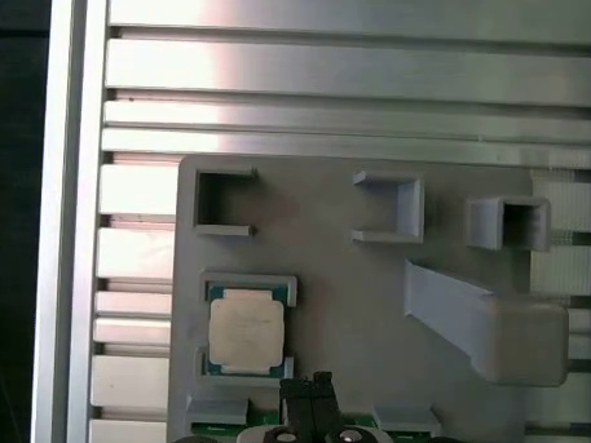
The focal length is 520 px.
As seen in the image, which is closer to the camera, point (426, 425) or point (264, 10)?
point (426, 425)

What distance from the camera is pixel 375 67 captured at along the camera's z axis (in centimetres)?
32.2

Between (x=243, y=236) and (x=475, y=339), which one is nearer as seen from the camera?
(x=475, y=339)

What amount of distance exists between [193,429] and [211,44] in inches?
9.06

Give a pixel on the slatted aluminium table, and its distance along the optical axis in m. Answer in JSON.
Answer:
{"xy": [358, 78], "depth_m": 0.321}

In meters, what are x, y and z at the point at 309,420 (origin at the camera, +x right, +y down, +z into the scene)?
(0.003, 0.049, 0.127)

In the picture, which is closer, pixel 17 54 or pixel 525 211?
pixel 525 211

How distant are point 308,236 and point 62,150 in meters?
0.163

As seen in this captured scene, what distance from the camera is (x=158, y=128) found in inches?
12.56

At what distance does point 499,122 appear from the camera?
32.5 centimetres

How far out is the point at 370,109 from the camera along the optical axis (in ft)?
1.058

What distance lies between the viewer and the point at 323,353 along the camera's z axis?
0.316 m

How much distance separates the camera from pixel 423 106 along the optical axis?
324 millimetres

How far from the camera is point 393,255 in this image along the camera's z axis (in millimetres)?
317

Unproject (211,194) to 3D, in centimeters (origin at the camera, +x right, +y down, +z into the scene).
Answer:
(-5.1, -1.7, 30.8)

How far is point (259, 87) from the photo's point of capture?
0.319 meters

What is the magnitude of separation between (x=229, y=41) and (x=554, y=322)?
242mm

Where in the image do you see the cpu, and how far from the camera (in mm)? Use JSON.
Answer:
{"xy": [247, 333], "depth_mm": 298}

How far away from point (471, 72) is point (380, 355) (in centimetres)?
18.5
